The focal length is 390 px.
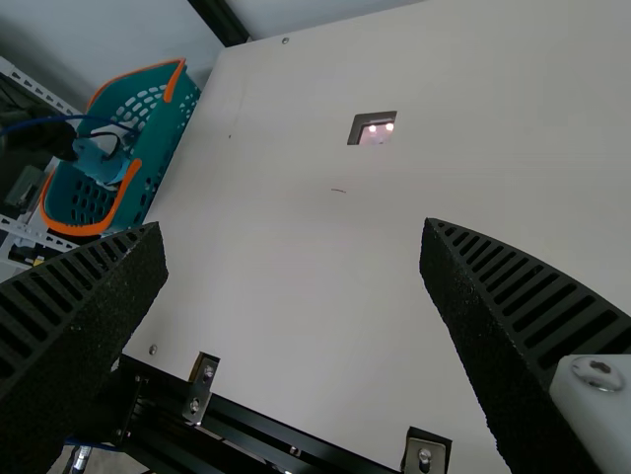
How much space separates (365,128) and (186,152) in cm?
35.0

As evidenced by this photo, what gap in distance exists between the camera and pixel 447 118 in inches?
18.63

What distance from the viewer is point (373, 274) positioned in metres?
0.44

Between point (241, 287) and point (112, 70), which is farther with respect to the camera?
point (112, 70)

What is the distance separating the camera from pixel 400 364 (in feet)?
1.27

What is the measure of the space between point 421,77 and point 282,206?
0.840 ft

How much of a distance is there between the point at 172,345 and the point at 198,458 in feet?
0.50

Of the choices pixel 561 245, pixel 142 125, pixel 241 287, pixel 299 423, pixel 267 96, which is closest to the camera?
pixel 561 245

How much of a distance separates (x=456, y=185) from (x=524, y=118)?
0.10m

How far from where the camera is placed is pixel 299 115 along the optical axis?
60.1 centimetres

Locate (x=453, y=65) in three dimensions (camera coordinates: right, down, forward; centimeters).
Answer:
(17.8, -22.2, 50.0)

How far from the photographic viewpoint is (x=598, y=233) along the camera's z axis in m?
0.35

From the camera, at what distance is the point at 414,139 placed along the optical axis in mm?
483

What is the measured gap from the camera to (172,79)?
2.320ft

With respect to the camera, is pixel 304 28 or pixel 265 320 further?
pixel 304 28

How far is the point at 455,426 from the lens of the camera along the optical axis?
0.34 metres

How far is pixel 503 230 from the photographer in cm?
39.2

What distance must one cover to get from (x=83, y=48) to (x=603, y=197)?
1.20m

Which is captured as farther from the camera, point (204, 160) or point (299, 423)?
point (204, 160)

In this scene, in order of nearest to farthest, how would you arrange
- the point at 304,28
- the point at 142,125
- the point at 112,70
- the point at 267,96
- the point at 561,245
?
the point at 561,245 < the point at 267,96 < the point at 304,28 < the point at 142,125 < the point at 112,70

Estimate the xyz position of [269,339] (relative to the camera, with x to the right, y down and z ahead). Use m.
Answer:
(-0.056, 0.124, 0.468)

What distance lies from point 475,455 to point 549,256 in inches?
7.56

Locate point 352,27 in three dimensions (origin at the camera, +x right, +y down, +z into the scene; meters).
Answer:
(0.059, -0.340, 0.626)
